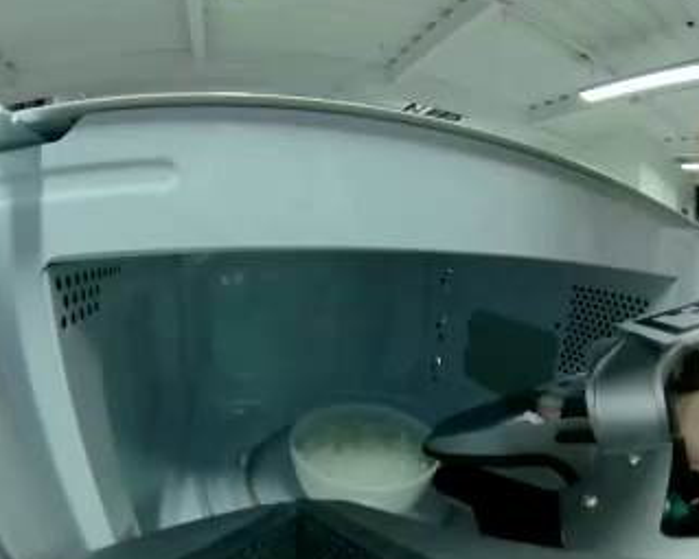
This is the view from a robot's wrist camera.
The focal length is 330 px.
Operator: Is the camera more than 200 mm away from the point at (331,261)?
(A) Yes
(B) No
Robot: A
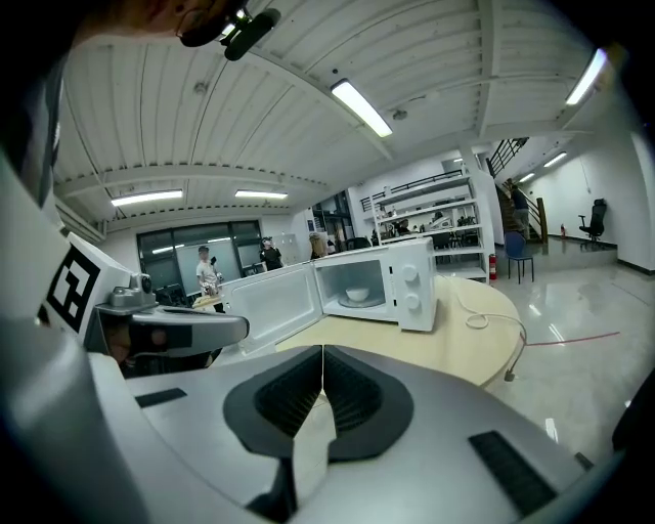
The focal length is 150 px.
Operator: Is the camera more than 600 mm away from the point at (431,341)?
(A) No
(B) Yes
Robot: A
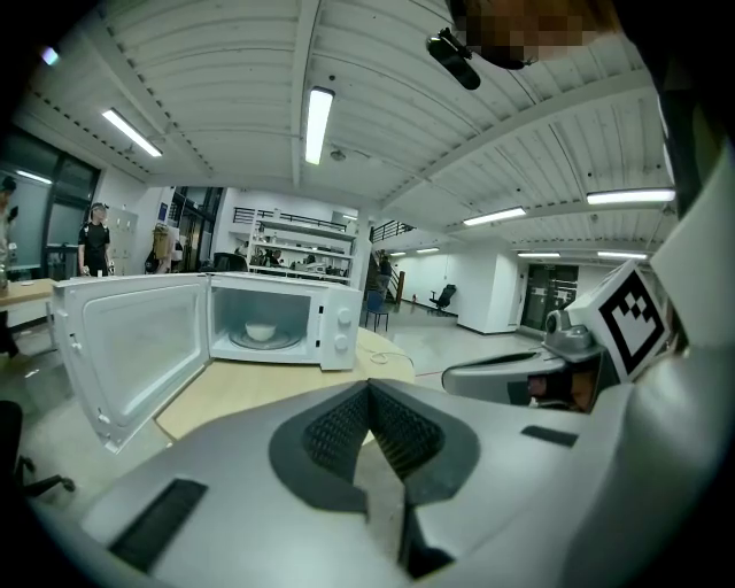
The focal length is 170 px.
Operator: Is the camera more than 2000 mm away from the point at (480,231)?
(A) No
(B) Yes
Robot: B
